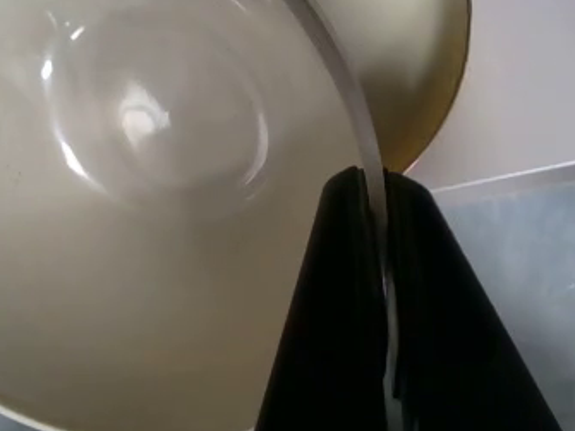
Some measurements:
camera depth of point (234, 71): 6.5 inches
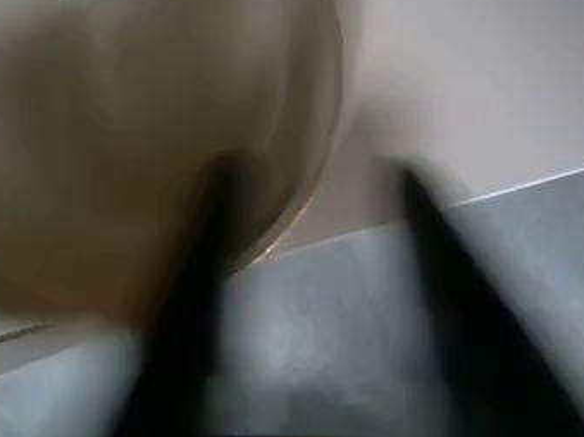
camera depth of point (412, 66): 7.9 inches
